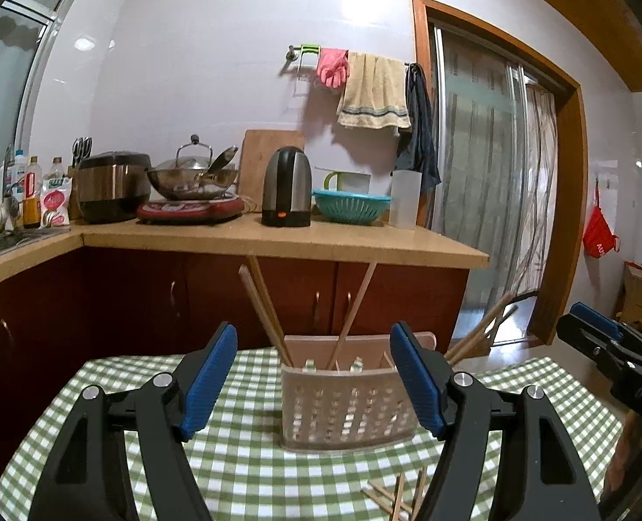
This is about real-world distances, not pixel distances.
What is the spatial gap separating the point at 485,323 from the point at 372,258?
13.94 inches

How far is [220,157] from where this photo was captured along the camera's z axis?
1.912 feet

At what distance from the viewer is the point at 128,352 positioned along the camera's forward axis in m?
0.640

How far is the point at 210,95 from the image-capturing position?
96.3cm

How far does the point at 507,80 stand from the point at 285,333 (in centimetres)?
196.4

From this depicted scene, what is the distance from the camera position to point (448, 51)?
1.170 metres

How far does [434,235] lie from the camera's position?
855mm

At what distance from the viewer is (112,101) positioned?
897mm

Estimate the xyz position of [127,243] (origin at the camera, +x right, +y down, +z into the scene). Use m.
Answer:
(-0.488, -0.042, 0.550)

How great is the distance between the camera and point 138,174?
726mm

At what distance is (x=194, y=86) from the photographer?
94.3cm

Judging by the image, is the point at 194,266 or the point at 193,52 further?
the point at 193,52

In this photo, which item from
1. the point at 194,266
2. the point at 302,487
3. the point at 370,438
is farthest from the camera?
the point at 194,266

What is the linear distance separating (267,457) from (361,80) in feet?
3.944

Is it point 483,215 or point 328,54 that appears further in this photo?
point 483,215

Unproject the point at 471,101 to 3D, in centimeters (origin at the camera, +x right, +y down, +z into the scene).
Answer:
(95.1, -99.4, 127.5)

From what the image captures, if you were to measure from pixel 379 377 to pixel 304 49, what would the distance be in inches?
46.73

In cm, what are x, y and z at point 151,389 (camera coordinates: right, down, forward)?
(-5.4, 4.1, 6.6)

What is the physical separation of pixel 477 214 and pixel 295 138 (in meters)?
1.192

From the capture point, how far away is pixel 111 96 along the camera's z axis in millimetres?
888

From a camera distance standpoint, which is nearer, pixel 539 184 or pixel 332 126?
pixel 332 126

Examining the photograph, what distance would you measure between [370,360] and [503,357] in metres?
1.735

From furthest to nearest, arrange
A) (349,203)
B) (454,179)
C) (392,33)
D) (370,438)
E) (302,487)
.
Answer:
(454,179) → (392,33) → (349,203) → (370,438) → (302,487)
